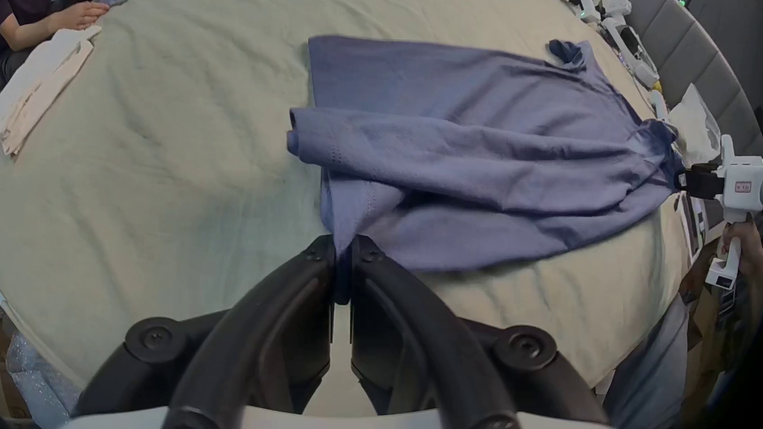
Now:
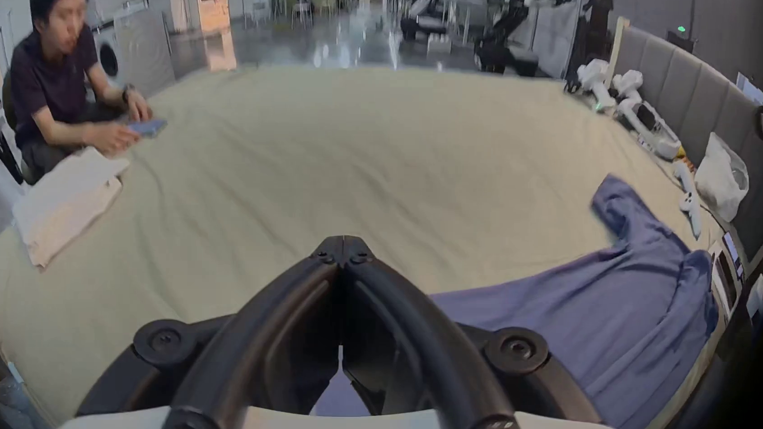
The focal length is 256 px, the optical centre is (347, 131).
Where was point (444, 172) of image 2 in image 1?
[424, 13]
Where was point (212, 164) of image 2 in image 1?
[187, 8]
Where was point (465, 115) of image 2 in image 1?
out of view
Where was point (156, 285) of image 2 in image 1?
[127, 118]
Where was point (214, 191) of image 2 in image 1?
[189, 26]
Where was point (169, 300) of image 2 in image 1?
[139, 128]
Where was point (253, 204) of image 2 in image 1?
[229, 30]
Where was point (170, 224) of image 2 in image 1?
[143, 62]
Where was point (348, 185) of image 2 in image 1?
[327, 13]
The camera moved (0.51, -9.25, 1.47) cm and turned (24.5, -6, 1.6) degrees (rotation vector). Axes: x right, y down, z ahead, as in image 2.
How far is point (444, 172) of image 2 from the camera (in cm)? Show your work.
Match in image 1: (424, 13)
Lens distortion: too large to triangulate
Estimated depth ≈ 39.6 cm
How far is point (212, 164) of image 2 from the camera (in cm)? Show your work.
Match in image 1: (187, 8)
Lens distortion: too large to triangulate
Estimated depth ≈ 41.1 cm
